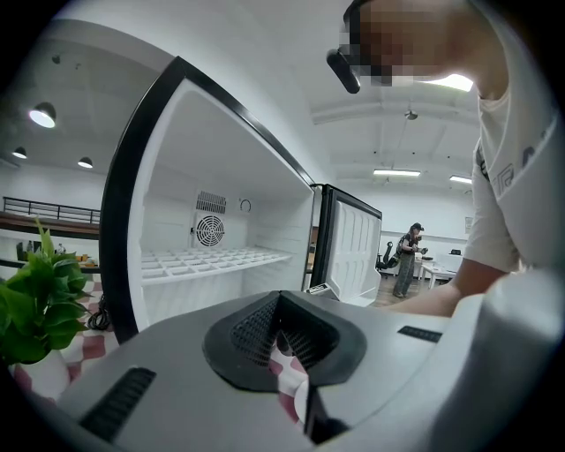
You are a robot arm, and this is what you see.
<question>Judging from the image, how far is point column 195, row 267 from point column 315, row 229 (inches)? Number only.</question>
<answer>12.4</answer>
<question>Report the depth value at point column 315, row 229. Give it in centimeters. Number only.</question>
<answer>38.2</answer>
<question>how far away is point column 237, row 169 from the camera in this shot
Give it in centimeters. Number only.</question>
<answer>25.6</answer>
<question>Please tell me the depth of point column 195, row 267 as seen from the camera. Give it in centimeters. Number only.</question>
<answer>17.0</answer>
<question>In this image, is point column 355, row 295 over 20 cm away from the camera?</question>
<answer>Yes.</answer>
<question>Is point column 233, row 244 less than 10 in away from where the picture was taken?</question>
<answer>No.</answer>
